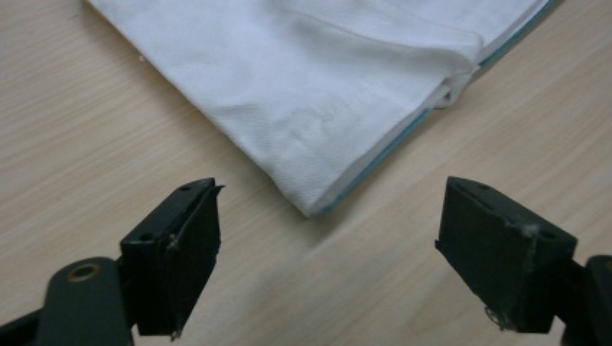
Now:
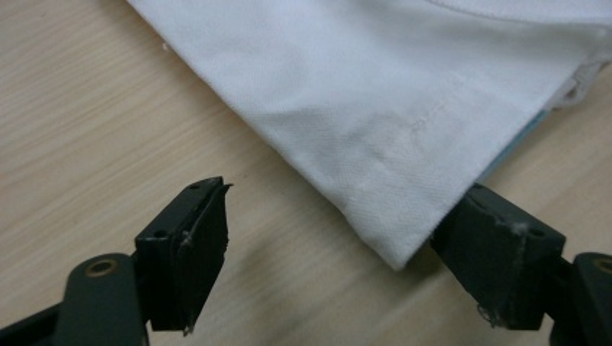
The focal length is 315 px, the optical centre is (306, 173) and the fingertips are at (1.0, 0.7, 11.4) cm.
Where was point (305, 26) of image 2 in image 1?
[256, 46]
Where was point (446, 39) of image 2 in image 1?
[360, 57]
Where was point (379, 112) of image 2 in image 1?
[301, 107]
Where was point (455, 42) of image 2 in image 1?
[365, 59]
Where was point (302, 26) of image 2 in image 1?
[254, 46]
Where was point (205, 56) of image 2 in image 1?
[174, 66]
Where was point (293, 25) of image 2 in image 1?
[247, 45]
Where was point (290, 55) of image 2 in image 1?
[241, 65]
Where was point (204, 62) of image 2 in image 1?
[172, 70]
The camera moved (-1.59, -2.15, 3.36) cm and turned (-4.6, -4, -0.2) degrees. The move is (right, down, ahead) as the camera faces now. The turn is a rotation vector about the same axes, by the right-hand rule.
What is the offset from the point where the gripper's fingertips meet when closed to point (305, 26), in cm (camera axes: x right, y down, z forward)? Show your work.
In image 1: (256, 46)
Lens distortion: small
Without the rotation = (256, 46) rotated by (4.6, 4, 0.2) degrees = (277, 17)
Parallax in x = 277 - 305 = -28 px
Pixels from centre = 277 - 306 = -29 px
Depth = (focal length * move right - pixels from centre * move ahead) / parallax = (315 * (-1.59) - (-29) * 3.36) / (-28) = (-500.85 - (-97.44)) / (-28) = -403.41 / (-28) = 14.4 cm
Right of the camera = (x - centre x) * depth / focal length = (305 - 306) * 14.4 / 315 = 0.0 cm
Down from the camera = (y - centre y) * depth / focal length = (26 - 173) * 14.4 / 315 = -6.7 cm
Offset = (right, down, depth) - fingertips = (0.0, -6.7, 14.4) - (1.0, 0.7, 11.4) = (-1.0, -7.4, 3.0) cm
Between the fingers? no
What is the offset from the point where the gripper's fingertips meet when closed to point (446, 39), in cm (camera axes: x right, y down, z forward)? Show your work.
In image 1: (360, 57)
Lens distortion: small
Without the rotation = (360, 57) rotated by (4.6, 4, 0.2) degrees = (386, 26)
Parallax in x = 386 - 446 = -60 px
Pixels from centre = 386 - 306 = 80 px
Depth = (focal length * move right - pixels from centre * move ahead) / parallax = (315 * (-1.59) - 80 * 3.36) / (-60) = (-500.85 - 268.8) / (-60) = -769.65 / (-60) = 12.8 cm
Right of the camera = (x - centre x) * depth / focal length = (446 - 306) * 12.8 / 315 = 5.7 cm
Down from the camera = (y - centre y) * depth / focal length = (39 - 173) * 12.8 / 315 = -5.4 cm
Offset = (right, down, depth) - fingertips = (5.7, -5.4, 12.8) - (1.0, 0.7, 11.4) = (4.7, -6.1, 1.4) cm
Between the fingers? no
